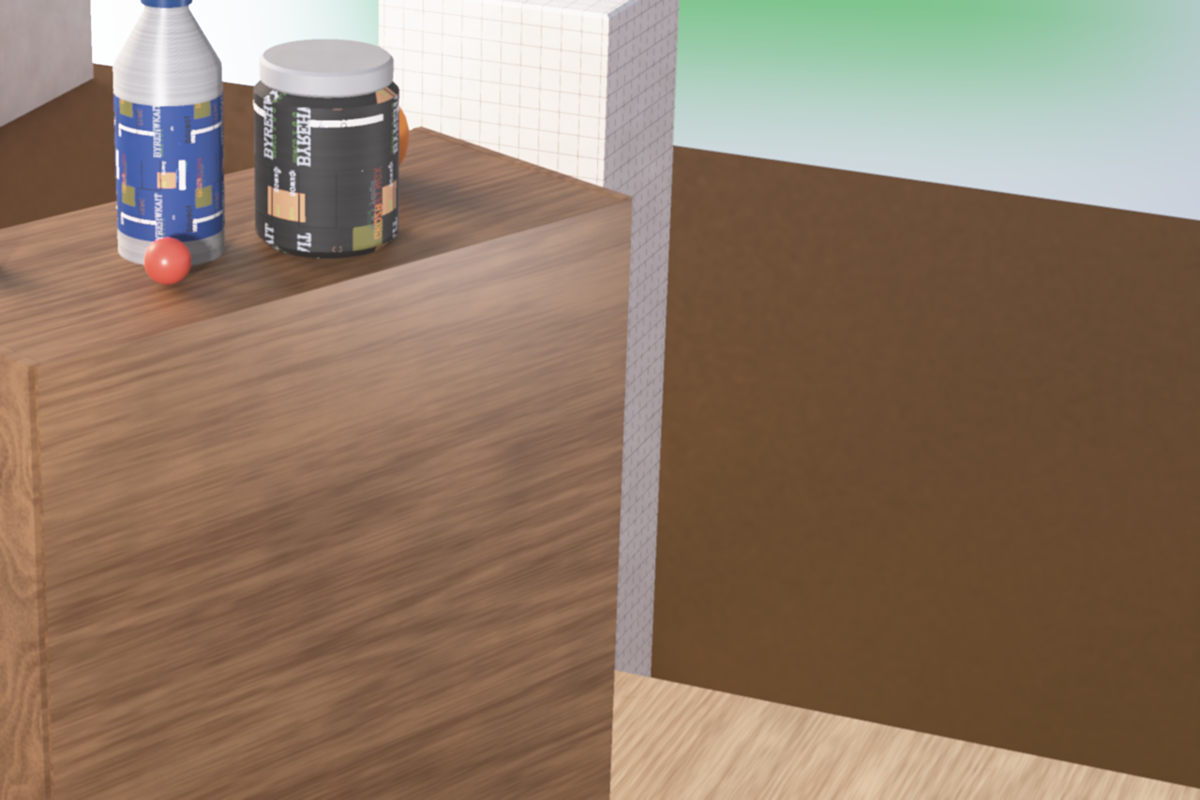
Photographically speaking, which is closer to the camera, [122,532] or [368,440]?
[122,532]

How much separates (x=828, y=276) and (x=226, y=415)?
4284 mm

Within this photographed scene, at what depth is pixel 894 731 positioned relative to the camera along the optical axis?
2.58 metres

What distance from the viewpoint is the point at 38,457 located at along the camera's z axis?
163.0 cm

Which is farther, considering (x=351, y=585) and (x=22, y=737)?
(x=351, y=585)

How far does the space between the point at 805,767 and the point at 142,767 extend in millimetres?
889

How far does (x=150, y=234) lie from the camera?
5.765 feet

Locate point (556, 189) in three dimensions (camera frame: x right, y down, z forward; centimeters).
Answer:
(-2.8, -13.3, 192.3)

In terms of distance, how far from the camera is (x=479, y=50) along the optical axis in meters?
3.15

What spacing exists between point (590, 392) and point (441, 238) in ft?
0.54

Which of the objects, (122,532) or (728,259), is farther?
(728,259)

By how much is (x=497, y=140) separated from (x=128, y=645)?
152.7 centimetres

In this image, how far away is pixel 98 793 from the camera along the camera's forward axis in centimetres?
172.8

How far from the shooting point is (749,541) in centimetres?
476.1

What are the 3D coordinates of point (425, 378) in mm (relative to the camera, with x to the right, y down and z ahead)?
(-105, -13, 1821)

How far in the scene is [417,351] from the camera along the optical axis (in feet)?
5.94

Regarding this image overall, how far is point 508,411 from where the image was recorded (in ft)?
6.18
